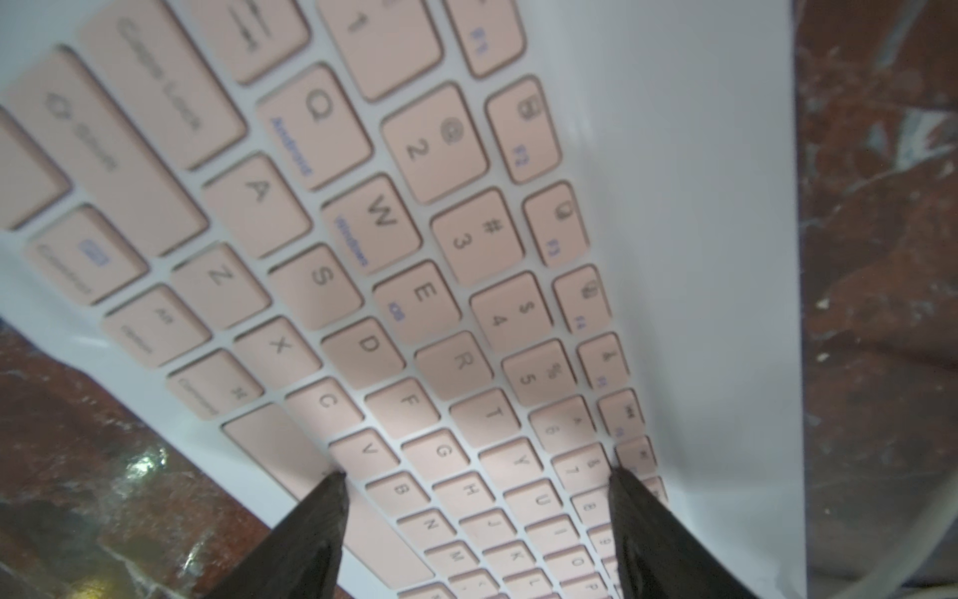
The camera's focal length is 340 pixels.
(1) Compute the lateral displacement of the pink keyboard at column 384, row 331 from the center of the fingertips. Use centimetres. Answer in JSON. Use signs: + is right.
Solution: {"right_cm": -2.0}
